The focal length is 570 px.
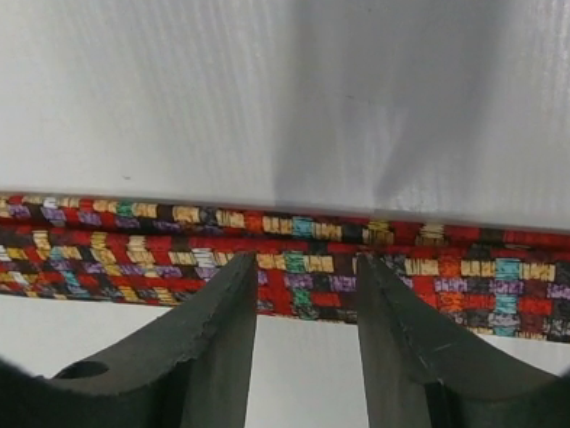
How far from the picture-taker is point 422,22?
0.121m

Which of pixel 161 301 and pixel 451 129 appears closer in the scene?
pixel 451 129

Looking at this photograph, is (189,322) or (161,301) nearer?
(189,322)

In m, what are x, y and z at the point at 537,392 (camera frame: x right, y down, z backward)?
(0.018, 0.013, -0.039)

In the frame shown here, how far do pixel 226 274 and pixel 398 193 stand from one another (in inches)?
1.94

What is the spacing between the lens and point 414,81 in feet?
0.424

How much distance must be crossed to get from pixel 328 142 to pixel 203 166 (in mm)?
39

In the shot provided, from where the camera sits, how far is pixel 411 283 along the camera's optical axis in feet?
0.525

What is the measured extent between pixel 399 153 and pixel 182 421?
9.3 centimetres

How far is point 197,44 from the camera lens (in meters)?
0.140

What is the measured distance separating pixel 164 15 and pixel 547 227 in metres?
0.109

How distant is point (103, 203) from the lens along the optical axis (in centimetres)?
18.4

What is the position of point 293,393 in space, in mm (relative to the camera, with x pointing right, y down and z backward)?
(4, 70, -220)

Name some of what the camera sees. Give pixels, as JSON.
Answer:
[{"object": "tie", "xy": [125, 247]}]

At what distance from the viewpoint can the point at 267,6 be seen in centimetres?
12.9

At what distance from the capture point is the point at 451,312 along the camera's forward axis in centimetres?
16.4

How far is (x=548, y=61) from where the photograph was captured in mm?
117

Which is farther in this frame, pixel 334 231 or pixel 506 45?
pixel 334 231
